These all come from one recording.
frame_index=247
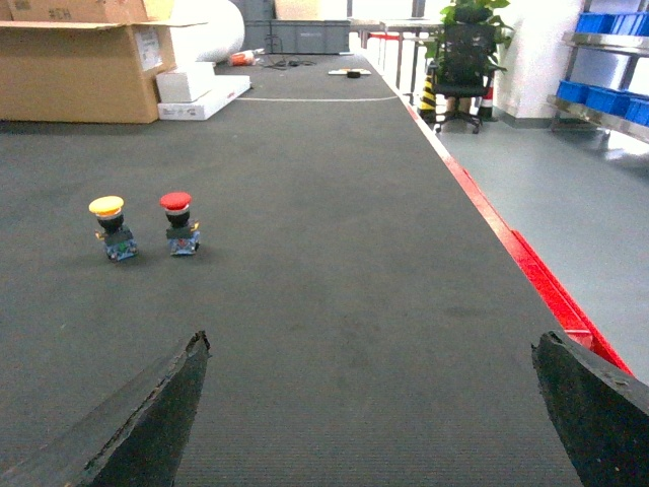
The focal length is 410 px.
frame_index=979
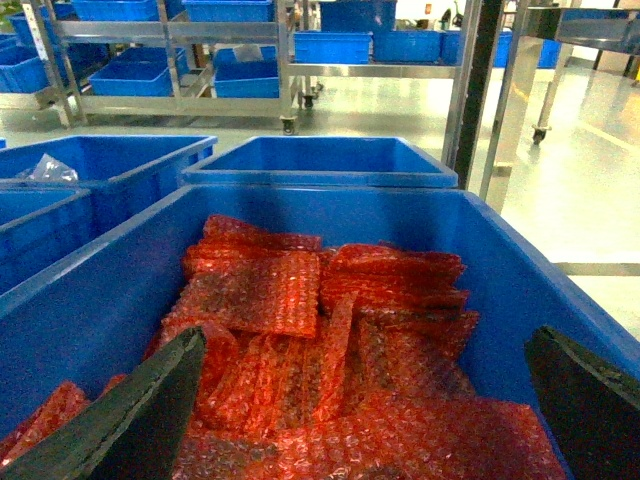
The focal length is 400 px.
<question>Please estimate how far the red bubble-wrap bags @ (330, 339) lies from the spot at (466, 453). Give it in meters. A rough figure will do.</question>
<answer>Just about 0.14 metres.</answer>
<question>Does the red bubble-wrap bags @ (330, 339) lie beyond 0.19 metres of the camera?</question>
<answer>Yep.</answer>
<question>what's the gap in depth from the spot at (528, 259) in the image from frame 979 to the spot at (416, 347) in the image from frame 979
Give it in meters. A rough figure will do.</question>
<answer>My estimate is 0.07 metres.</answer>
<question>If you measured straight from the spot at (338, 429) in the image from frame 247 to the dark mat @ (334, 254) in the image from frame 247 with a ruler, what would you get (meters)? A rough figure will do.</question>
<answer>Somewhere around 0.27 metres.</answer>
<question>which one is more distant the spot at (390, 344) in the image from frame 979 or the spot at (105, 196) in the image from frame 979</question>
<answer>It would be the spot at (105, 196) in the image from frame 979.</answer>
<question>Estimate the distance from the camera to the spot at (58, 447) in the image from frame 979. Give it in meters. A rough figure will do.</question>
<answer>0.06 metres from the camera.</answer>
